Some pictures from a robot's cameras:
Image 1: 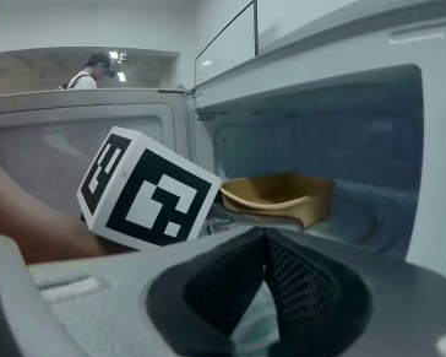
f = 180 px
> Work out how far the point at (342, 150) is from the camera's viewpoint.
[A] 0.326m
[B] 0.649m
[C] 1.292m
[A] 0.326m
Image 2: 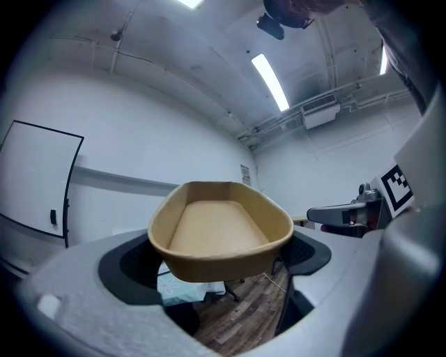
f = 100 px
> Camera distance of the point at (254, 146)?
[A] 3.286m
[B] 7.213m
[A] 3.286m
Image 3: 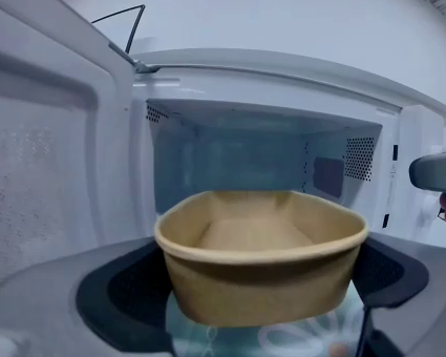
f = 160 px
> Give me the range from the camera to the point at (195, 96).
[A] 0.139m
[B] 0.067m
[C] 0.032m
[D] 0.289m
[A] 0.139m
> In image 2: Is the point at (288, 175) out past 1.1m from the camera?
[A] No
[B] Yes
[B] Yes
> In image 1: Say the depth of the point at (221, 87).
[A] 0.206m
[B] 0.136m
[A] 0.206m
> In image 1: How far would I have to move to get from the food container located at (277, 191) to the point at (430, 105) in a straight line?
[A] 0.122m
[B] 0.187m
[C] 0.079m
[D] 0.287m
[D] 0.287m
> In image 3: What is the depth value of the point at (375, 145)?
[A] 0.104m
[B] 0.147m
[B] 0.147m
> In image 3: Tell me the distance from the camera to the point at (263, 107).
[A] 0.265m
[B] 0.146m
[B] 0.146m
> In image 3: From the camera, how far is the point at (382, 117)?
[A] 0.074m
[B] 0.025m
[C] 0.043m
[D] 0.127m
[D] 0.127m
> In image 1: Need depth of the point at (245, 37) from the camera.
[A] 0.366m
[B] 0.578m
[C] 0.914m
[C] 0.914m
